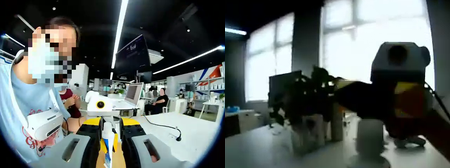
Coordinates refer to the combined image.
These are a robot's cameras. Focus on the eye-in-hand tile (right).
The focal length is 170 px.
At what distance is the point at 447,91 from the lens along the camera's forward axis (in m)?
1.845

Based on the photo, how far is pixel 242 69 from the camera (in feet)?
12.515

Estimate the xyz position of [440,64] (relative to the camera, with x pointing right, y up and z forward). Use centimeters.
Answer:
(137.9, 31.8, 189.8)

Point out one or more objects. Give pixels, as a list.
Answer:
- windows (375, 38)
- white cap (370, 138)

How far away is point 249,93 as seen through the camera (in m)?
3.630

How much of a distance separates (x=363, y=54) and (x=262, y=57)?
2363 mm

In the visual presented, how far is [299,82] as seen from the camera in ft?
2.581

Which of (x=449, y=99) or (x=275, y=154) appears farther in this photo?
(x=449, y=99)

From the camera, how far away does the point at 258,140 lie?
0.774 meters

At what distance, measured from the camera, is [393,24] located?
2.252 meters

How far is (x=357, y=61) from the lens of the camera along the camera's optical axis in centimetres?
246.9

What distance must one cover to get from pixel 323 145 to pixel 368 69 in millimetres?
1870

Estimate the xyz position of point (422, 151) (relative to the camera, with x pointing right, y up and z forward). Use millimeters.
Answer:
(298, -237, 485)

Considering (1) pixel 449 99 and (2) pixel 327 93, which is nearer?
(2) pixel 327 93

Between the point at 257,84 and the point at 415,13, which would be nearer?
the point at 415,13

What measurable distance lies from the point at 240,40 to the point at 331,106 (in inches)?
177.05

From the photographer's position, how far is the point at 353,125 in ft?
3.395

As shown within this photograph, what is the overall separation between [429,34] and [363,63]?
1.085 m
